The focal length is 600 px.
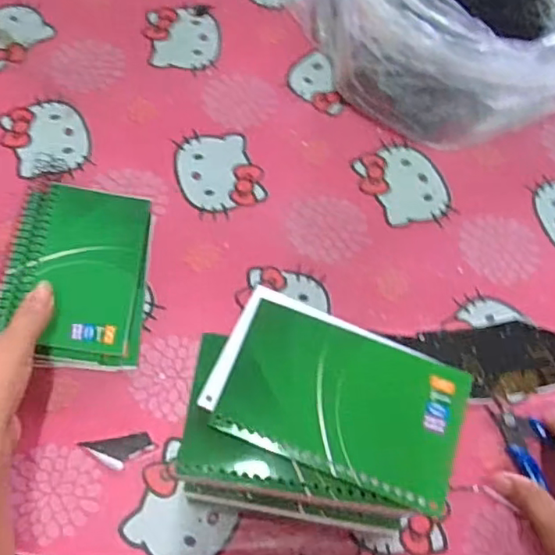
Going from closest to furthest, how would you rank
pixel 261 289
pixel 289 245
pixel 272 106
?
pixel 261 289, pixel 289 245, pixel 272 106

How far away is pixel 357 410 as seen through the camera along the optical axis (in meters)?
0.336

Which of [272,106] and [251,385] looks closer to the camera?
[251,385]

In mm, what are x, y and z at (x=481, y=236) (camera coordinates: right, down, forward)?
(174, -35, 514)

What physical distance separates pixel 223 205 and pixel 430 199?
181mm

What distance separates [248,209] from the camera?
50.8 cm

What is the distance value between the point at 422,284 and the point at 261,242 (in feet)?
0.448

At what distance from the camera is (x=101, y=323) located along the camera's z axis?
0.437 m

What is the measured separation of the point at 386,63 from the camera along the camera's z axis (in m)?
0.491

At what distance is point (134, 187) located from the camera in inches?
20.05

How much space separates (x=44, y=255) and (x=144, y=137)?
0.492ft

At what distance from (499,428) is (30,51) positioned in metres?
0.529

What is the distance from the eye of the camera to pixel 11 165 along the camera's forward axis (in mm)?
510

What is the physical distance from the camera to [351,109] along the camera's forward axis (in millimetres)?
555

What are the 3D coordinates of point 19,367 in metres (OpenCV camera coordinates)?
(-0.159, 0.055, 0.366)

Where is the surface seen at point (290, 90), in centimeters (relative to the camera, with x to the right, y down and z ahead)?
(1.2, -17.8, 56.2)

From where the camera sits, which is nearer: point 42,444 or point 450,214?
point 42,444

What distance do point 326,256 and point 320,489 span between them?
0.217 m

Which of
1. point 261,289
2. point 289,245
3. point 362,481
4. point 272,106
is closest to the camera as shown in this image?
point 362,481

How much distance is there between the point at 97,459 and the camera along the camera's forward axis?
423 mm

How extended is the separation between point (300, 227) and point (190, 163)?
113mm

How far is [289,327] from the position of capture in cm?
35.0

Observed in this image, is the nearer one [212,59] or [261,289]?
[261,289]
